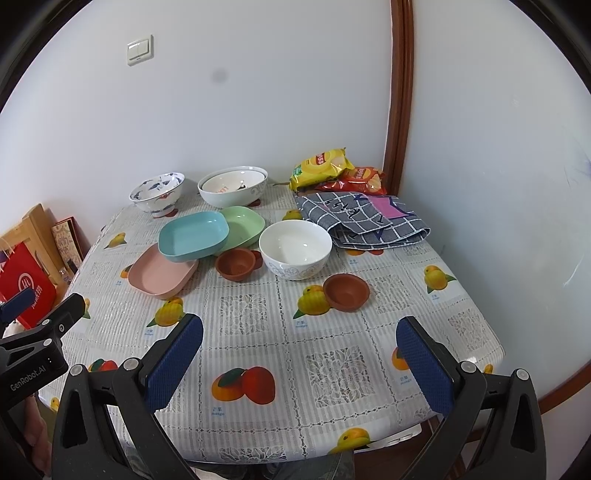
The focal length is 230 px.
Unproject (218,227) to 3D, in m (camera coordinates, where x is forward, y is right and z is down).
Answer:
(0.433, -0.162, -0.048)

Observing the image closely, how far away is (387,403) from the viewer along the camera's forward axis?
0.225 metres

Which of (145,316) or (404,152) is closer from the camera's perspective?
(145,316)

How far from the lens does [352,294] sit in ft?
1.160

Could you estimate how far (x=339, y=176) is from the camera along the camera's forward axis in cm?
60.7

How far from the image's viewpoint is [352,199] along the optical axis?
1.710 ft

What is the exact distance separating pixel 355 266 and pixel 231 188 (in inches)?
17.28

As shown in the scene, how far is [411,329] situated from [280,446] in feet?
0.728

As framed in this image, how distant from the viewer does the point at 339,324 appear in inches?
12.60

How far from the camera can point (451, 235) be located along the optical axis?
1.727ft

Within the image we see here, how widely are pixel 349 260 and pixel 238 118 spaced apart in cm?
51.4

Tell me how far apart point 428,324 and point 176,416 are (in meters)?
0.392

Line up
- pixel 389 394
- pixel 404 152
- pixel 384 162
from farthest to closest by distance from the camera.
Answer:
pixel 384 162
pixel 404 152
pixel 389 394

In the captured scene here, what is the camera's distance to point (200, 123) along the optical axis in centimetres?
55.2

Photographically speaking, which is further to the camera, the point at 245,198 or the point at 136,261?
the point at 245,198

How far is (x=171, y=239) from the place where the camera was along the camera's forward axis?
40.8 cm

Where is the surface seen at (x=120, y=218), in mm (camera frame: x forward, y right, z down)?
(560, -580, -108)
